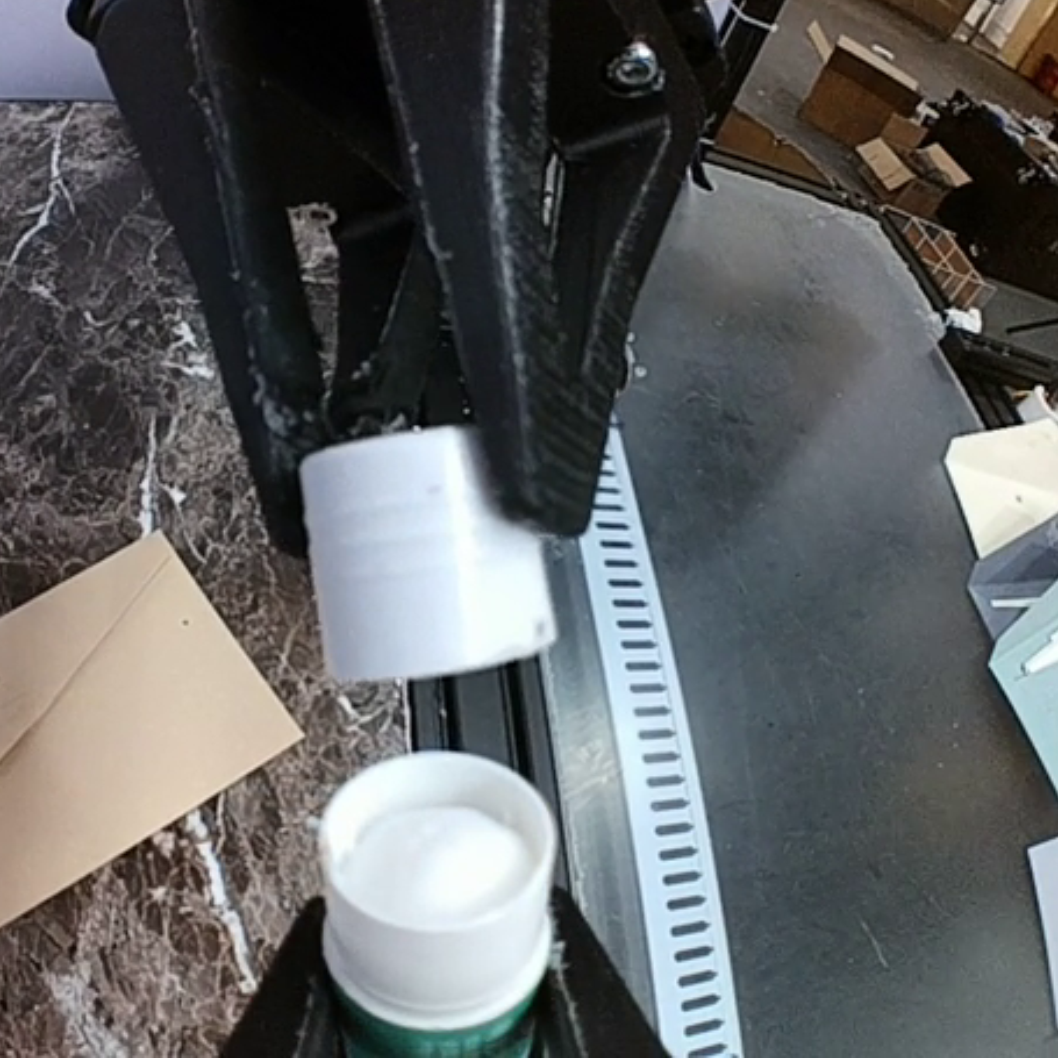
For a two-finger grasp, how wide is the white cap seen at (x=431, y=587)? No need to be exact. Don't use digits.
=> two centimetres
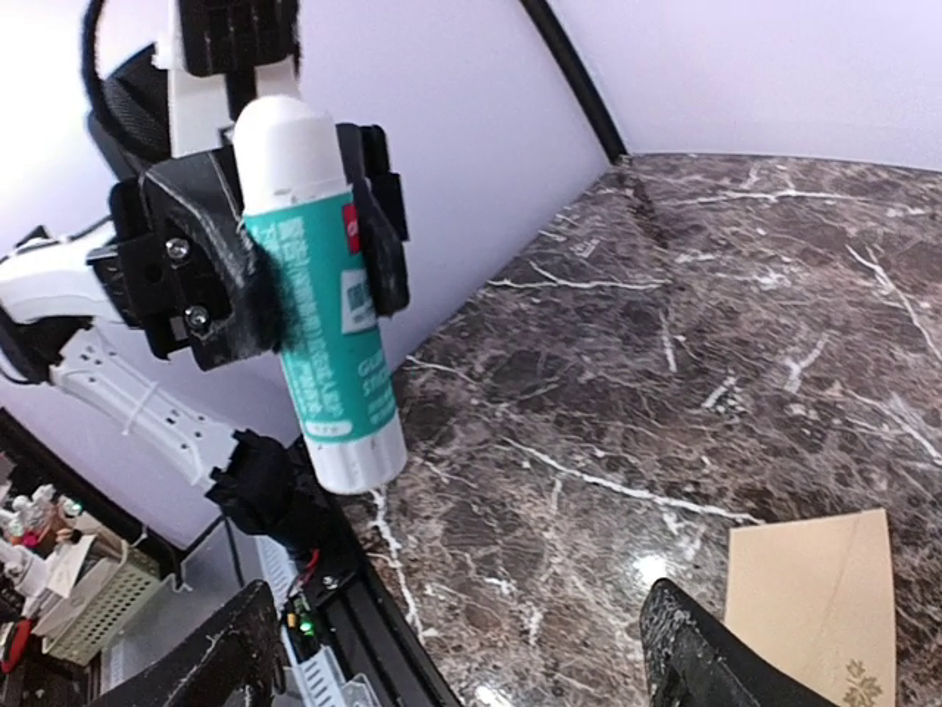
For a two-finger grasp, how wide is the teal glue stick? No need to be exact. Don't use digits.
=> two centimetres
